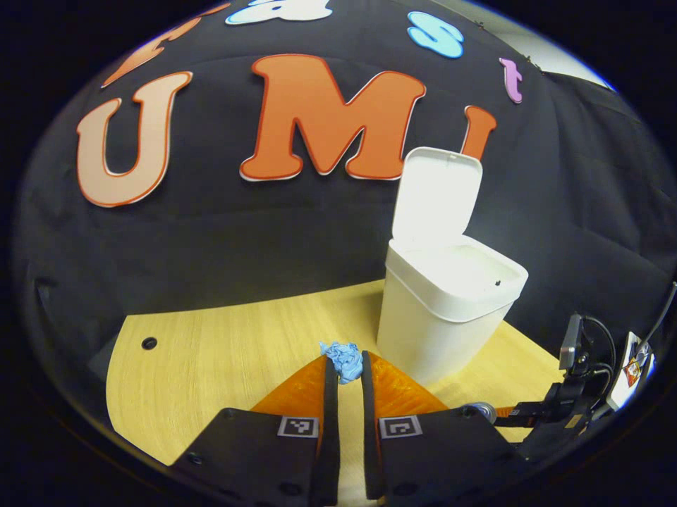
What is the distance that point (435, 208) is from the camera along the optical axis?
0.391 metres

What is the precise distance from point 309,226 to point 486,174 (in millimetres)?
621

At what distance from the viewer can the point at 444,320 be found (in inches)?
9.69

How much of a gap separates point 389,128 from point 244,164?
0.999ft

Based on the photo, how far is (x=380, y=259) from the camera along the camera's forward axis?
2.007ft

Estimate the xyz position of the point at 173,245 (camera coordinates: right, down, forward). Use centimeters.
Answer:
(-33.0, -2.1, 36.3)

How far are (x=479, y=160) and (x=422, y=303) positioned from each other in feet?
1.962

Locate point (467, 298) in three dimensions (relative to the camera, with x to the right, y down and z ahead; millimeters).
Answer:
(149, 59, 227)

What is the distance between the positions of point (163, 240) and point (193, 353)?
0.287m

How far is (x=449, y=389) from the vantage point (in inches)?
13.54

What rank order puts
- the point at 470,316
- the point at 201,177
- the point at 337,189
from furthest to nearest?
1. the point at 337,189
2. the point at 201,177
3. the point at 470,316

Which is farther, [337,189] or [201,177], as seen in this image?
[337,189]

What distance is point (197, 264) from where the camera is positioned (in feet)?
1.342

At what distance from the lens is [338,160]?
41.0 centimetres

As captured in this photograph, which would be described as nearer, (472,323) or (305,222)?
(472,323)

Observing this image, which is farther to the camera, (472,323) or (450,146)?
(450,146)

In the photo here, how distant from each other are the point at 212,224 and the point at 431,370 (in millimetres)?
494

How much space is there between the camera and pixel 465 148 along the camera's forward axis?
0.512 metres

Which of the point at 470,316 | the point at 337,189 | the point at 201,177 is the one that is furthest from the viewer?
the point at 337,189

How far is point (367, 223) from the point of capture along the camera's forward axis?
0.524 metres

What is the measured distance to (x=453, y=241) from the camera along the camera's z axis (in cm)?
40.4

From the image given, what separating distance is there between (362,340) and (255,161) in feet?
1.576

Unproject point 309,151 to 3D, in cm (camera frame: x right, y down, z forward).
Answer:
(-5.4, -21.3, 37.6)
